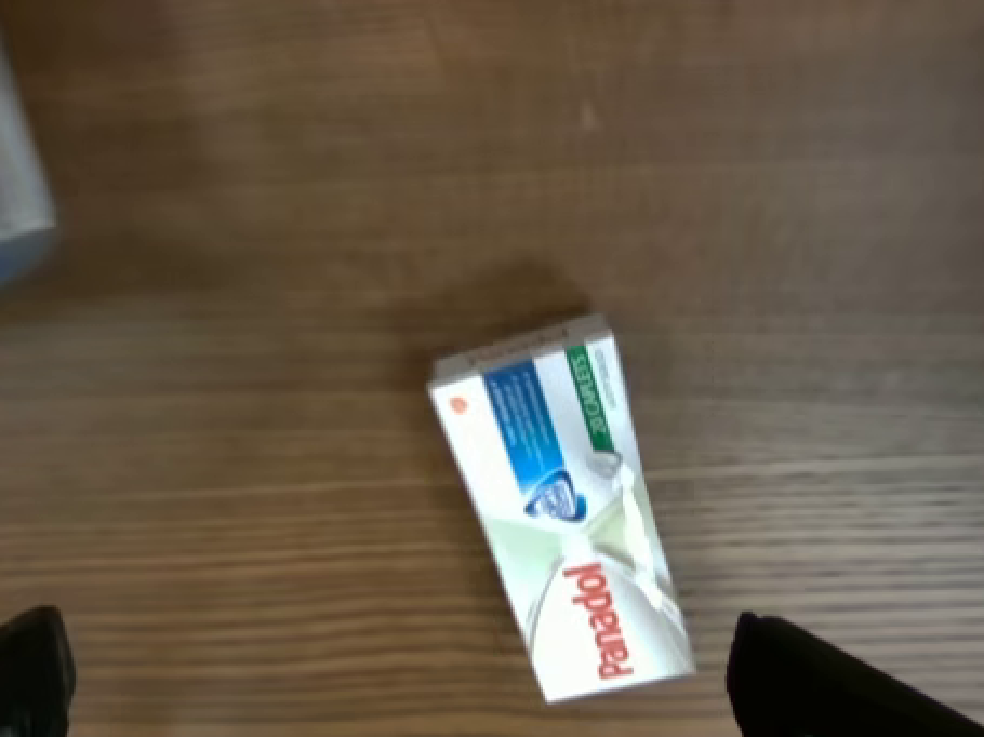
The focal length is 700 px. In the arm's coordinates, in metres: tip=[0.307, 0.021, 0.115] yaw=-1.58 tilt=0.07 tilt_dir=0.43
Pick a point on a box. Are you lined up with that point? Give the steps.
Box: pixel (533, 407)
Where the gripper would land: (431, 370)
Gap right in the picture: about 0.027 m
Gap up in the picture: about -0.006 m
Picture right, in the arm's axes = (cos(yaw), sin(yaw)) = (cos(-1.58), sin(-1.58)) = (-0.009, -1.000)
Picture up, in the arm's axes = (-sin(yaw), cos(yaw)) = (1.000, -0.009)
Move = gap right * picture right + gap up * picture up = 0.027 * (-0.009, -1.000) + (-0.006) * (1.000, -0.009) = (-0.006, -0.027) m
Target = tip + move = (0.307, 0.021) + (-0.006, -0.027) = (0.301, -0.006) m
Length of the move = sqrt((-0.006)^2 + (-0.027)^2) = 0.028 m
Lined up (within 0.02 m)? 0.028 >= 0.02, so no
